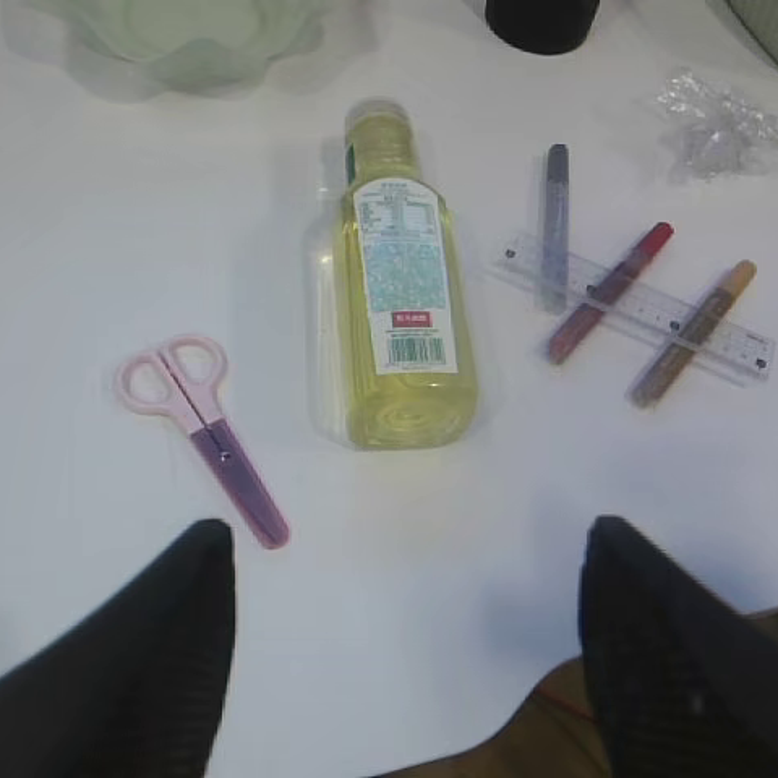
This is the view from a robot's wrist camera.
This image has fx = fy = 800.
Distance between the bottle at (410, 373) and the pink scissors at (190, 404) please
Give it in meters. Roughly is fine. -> approximately 0.12 m
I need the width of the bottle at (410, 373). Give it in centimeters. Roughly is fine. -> approximately 6 cm
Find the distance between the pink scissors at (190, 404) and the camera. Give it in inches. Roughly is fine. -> approximately 16 in
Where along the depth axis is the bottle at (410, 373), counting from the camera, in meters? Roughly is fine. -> approximately 0.35 m
